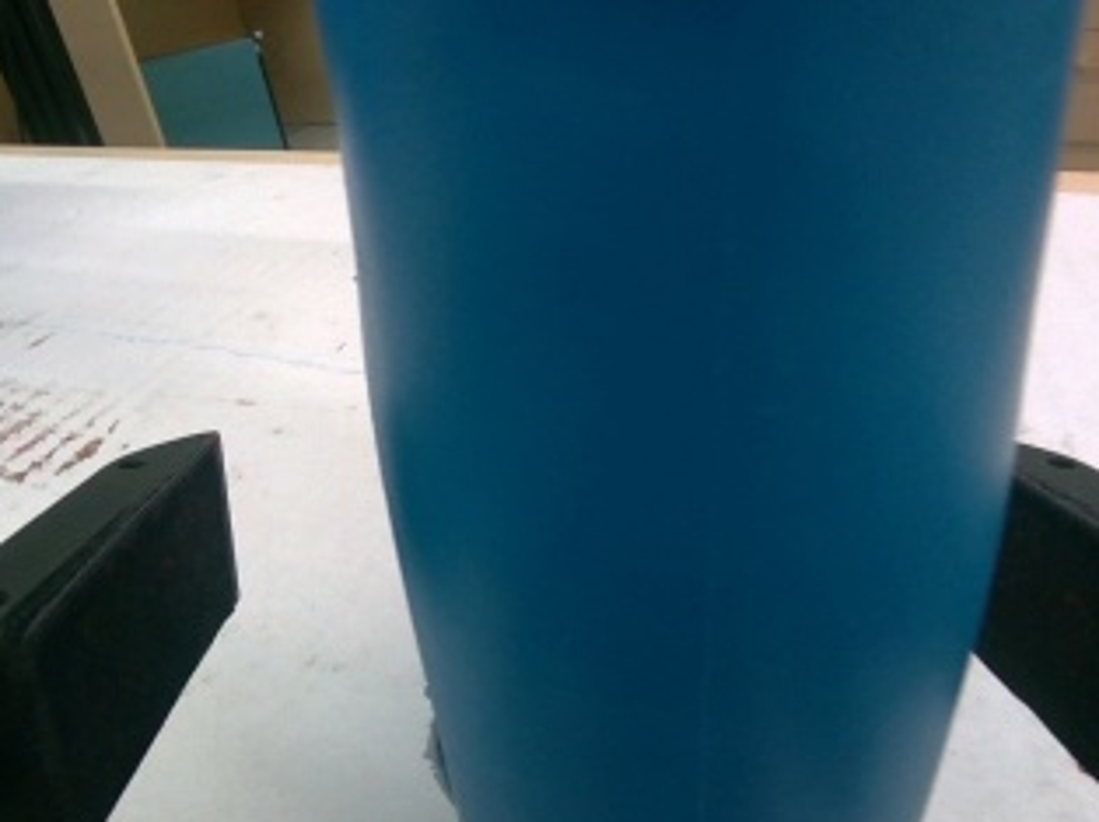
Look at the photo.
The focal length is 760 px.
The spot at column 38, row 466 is 0 mm above the table.
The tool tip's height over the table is 51 mm.
